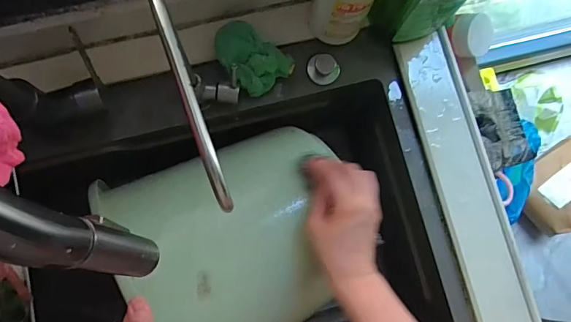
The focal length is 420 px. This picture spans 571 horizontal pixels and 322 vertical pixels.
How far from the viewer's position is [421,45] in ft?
1.793

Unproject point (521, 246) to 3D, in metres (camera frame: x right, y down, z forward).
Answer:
(0.768, 0.277, 1.364)

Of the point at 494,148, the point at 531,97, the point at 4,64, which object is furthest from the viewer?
the point at 531,97

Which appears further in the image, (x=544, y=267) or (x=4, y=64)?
(x=544, y=267)

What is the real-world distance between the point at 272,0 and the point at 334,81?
12.9cm

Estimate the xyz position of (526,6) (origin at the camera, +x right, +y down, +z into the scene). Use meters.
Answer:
(0.791, -0.506, 1.375)

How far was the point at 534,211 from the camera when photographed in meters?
1.273

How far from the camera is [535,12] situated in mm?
1368

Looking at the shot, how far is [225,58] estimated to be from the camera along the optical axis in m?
0.506

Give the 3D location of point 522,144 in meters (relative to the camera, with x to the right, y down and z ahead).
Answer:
(0.397, -0.028, 0.704)

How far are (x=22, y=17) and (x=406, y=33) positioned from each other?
43.8cm

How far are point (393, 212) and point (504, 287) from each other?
0.558 ft

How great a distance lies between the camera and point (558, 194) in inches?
47.60

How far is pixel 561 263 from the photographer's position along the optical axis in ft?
4.384

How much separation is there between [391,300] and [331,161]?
0.539 feet

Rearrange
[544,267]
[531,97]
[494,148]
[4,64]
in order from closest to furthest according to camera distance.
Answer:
[4,64] < [494,148] < [531,97] < [544,267]

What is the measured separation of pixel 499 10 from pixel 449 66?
3.429 feet

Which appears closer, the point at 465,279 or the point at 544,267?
the point at 465,279

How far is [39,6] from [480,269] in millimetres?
590

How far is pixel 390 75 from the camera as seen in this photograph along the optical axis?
0.557 meters

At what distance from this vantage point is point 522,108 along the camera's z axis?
1175mm

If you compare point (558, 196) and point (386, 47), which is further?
point (558, 196)

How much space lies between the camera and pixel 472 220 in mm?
527
